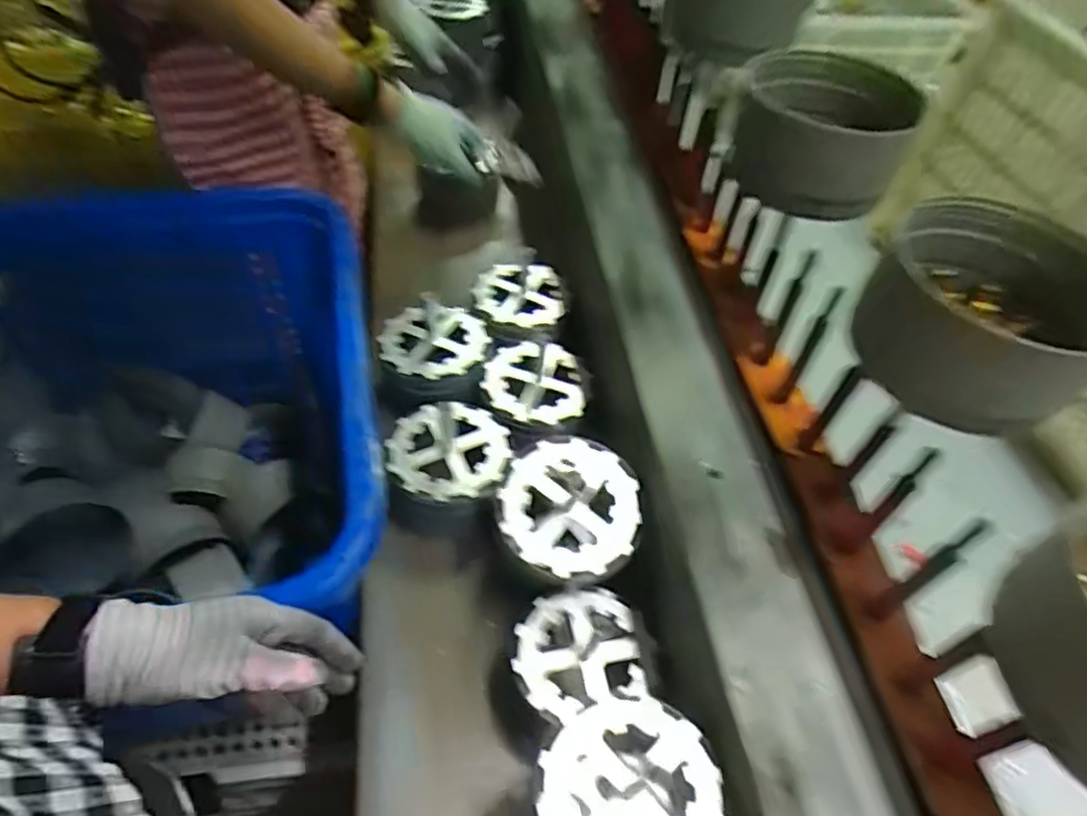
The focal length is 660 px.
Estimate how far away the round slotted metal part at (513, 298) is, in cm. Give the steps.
Edges: (470, 298), (567, 298)
Physical size: about 12.6 cm
Size in the image = 567 - 470 = 97 px
Distance = focal length * physical size / size in the image = 660 * 12.6 / 97 = 85.7 cm
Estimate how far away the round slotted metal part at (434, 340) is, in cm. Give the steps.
Edges: (376, 340), (492, 340)
Physical size: about 14.0 cm
Size in the image = 492 - 376 = 116 px
Distance = focal length * physical size / size in the image = 660 * 14.0 / 116 = 79.7 cm
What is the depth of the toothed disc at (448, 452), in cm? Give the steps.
Edges: (384, 452), (513, 452)
Physical size: about 13.7 cm
Size in the image = 513 - 384 = 129 px
Distance = focal length * physical size / size in the image = 660 * 13.7 / 129 = 70.1 cm
